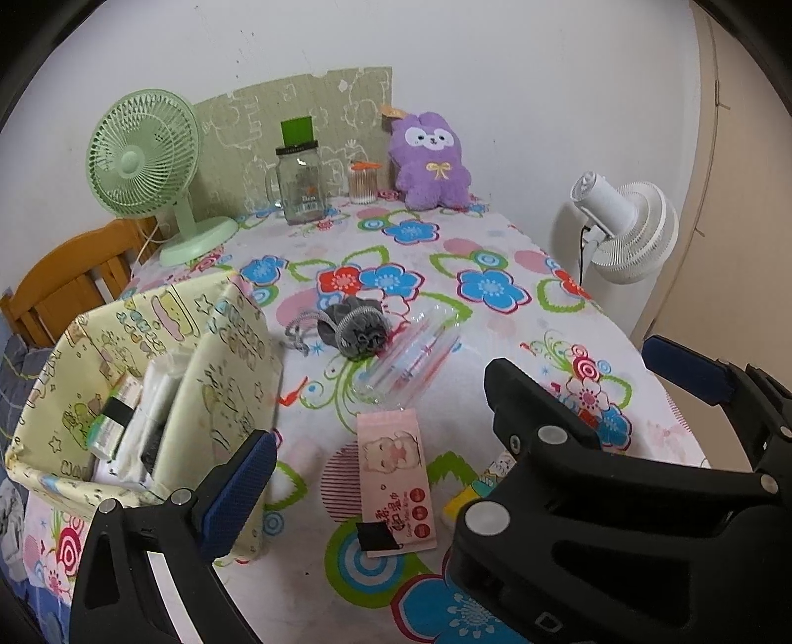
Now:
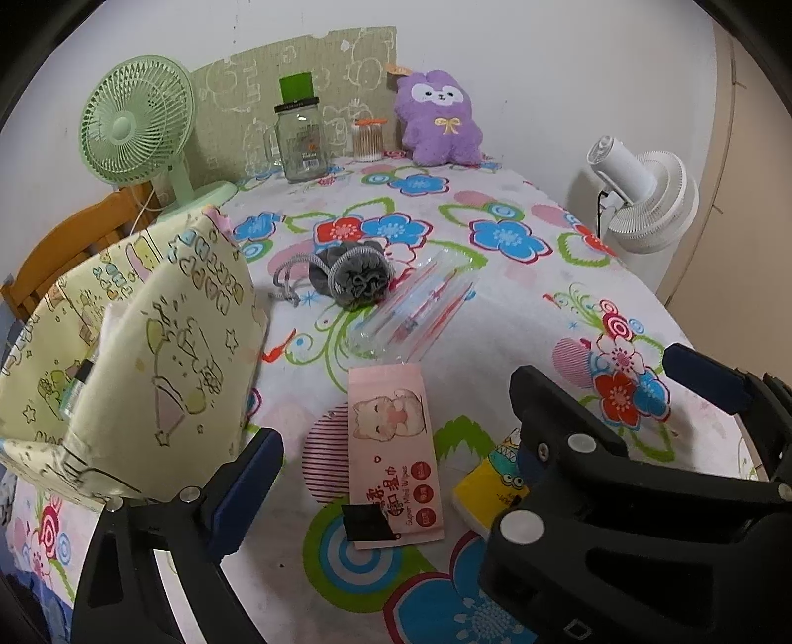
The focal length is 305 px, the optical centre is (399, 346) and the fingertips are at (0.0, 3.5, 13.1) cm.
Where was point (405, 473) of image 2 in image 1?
[405, 497]
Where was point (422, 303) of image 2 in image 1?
[416, 357]
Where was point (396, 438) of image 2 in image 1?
[397, 470]
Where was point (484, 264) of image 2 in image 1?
[469, 316]
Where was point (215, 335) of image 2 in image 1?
[247, 389]
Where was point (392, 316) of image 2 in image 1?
[391, 370]
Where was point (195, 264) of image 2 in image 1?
[230, 331]
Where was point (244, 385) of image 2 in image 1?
[267, 426]
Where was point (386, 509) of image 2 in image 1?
[391, 525]
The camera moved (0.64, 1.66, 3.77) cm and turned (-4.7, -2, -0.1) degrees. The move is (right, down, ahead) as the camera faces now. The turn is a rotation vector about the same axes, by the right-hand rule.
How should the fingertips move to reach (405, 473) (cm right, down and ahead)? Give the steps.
In image 1: (405, 497)
Lens distortion: small
Corrected for the turn = (405, 497) rotated by (4.7, 2, 0.1) degrees = (415, 467)
Parallax in x = 415 - 405 = 10 px
Pixels from centre = 415 - 399 = 16 px
Depth = (focal length * move right - pixels from centre * move ahead) / parallax = (305 * 0.64 - 16 * 3.77) / 10 = (195.2 - 60.32) / 10 = 134.88 / 10 = 13.5 cm
Right of the camera ~ 0.3 cm
Down from the camera ~ 6.0 cm
From the fingertips = (right, down, depth) - fingertips = (0.3, 6.0, 13.5) - (0.0, 3.5, 13.1) = (0.3, 2.5, 0.4) cm
If I closed now, would that point be between the fingertips? no
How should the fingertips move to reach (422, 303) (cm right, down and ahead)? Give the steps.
In image 1: (416, 357)
Lens distortion: small
Corrected for the turn = (416, 357) rotated by (4.7, 2, 0.1) degrees = (427, 332)
Parallax in y = 332 - 303 = 29 px
Pixels from centre = 332 - 346 = -14 px
Depth = (focal length * move down - pixels from centre * move ahead) / parallax = (305 * 1.66 - (-14) * 3.77) / 29 = (506.3 - (-52.78)) / 29 = 559.08 / 29 = 19.3 cm
Right of the camera = (x - centre x) * depth / focal length = (422 - 399) * 19.3 / 305 = 1.5 cm
Down from the camera = (y - centre y) * depth / focal length = (303 - 346) * 19.3 / 305 = -2.7 cm
From the fingertips = (right, down, depth) - fingertips = (1.5, -2.7, 19.3) - (0.0, 3.5, 13.1) = (1.5, -6.2, 6.2) cm
If I closed now, would that point be between the fingertips? no
